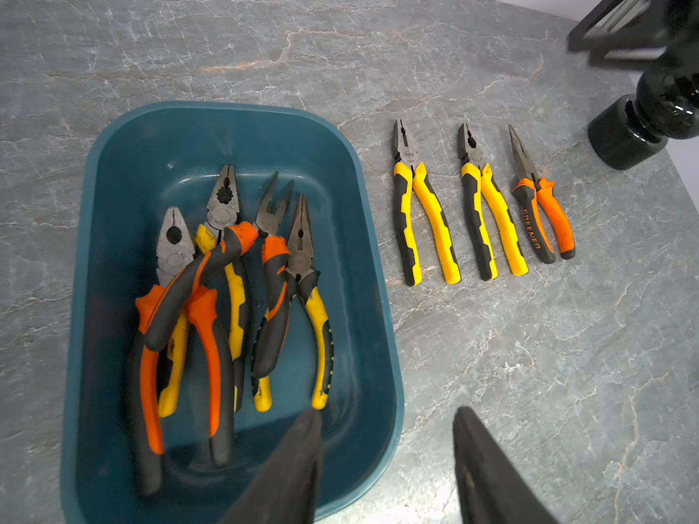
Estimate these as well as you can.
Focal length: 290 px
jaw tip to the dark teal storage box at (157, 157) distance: 236 mm
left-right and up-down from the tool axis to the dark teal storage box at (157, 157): left 164 mm / up 53 mm
